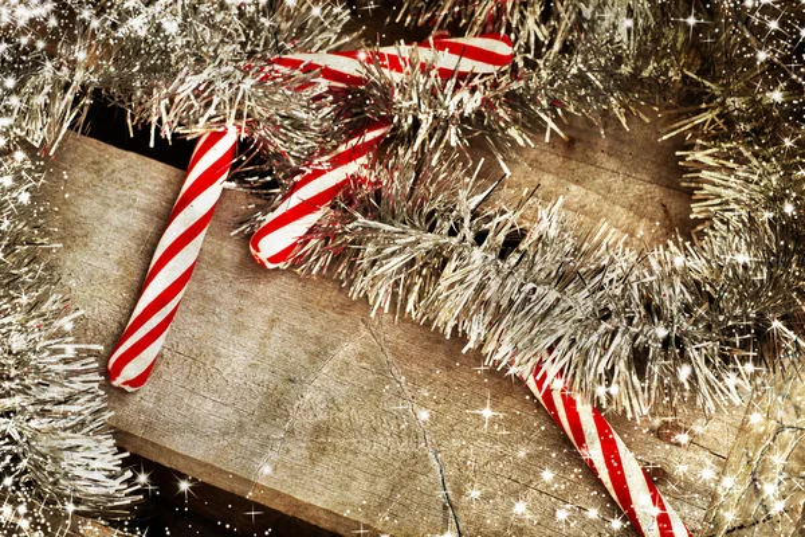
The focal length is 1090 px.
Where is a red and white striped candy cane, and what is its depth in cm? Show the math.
Pixel: (172, 259)
Endpoints: (124, 385), (231, 128)
Apparent size = √((231 - 124)² + (385 - 128)²) = 278 px
Actual size ≈ 9.5 cm
Depth = focal length × actual size / apparent size = 1090 × 9.5 / 278 = 37.2 cm
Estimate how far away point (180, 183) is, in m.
0.382
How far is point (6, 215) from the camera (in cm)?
35.9
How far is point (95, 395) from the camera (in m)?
0.374
